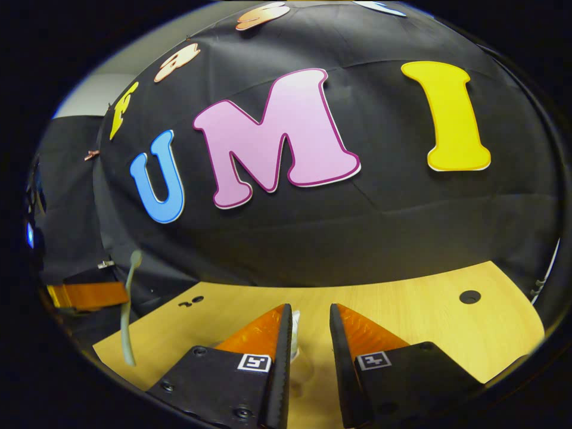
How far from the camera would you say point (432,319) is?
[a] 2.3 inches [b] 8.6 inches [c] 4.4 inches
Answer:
[b]
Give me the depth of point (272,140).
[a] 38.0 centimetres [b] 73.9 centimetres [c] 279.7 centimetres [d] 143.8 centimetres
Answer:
[a]
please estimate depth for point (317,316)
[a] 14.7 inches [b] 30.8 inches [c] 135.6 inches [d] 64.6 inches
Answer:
[a]
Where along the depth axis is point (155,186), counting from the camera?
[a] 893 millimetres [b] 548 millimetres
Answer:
[b]
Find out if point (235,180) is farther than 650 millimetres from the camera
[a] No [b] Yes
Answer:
[a]
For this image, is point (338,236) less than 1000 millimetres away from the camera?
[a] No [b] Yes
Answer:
[b]
